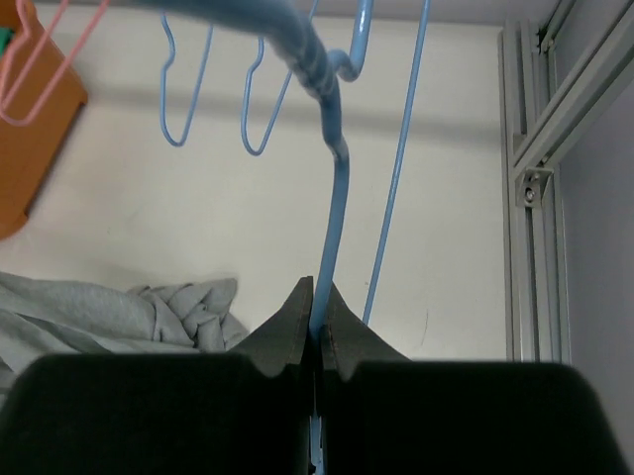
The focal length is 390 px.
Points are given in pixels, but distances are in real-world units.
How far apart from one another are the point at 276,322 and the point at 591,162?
1.842ft

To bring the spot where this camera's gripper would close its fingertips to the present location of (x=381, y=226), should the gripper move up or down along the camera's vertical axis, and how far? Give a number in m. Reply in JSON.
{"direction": "up", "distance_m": 0.042}

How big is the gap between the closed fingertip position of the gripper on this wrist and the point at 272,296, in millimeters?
406

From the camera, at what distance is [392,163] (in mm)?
611

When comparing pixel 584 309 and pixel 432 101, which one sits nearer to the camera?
pixel 584 309

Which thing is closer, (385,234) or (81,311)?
(81,311)

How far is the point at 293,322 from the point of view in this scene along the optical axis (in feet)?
0.323

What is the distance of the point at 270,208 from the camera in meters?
0.599

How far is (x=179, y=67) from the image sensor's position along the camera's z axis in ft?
2.393

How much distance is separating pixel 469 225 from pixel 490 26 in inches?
16.19

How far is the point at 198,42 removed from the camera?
752 mm

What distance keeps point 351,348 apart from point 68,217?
68.6 cm

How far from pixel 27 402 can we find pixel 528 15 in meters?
0.891

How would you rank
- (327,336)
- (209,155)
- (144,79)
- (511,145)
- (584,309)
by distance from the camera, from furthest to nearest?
(144,79)
(209,155)
(511,145)
(584,309)
(327,336)

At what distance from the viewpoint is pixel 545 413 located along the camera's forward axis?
0.101ft

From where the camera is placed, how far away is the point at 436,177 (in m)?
0.595

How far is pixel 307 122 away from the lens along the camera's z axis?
656 mm

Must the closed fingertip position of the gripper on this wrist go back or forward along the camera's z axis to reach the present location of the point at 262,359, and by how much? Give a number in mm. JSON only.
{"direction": "back", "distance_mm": 75}

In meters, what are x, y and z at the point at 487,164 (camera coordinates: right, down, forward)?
(0.263, -0.121, 0.596)

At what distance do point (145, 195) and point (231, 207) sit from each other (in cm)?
15.0

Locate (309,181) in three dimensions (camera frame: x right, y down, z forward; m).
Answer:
(-0.013, -0.096, 0.612)

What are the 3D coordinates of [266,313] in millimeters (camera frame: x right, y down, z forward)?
(-71, 98, 538)

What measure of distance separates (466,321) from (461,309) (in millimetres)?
17

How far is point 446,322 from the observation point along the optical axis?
1.685 ft

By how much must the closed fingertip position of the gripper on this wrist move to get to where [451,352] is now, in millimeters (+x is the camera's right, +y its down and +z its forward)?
(174, 125, 349)

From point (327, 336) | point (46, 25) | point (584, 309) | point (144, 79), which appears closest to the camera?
point (327, 336)

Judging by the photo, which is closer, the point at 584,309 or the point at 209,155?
the point at 584,309
